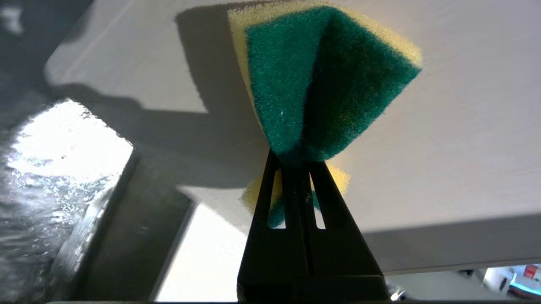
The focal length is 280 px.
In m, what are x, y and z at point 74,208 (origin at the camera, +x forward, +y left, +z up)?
(0.377, 0.271, -0.074)

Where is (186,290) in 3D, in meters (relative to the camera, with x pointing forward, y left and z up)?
(0.274, 0.083, -0.136)

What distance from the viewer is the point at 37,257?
362 millimetres

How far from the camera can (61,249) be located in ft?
1.25

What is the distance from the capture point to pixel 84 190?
1.243 feet

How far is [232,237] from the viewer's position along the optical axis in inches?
11.42

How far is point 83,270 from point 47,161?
17.5 cm

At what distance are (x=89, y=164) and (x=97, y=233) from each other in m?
0.11

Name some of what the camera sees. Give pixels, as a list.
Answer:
- sponge [321, 80]
- board [464, 147]

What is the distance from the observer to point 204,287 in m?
0.28

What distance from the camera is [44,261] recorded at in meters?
0.37

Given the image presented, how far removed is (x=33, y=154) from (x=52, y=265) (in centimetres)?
16.2

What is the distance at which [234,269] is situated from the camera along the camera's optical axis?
30.0 centimetres

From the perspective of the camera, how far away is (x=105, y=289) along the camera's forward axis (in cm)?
40.9

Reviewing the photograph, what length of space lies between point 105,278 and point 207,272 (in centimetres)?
23.4
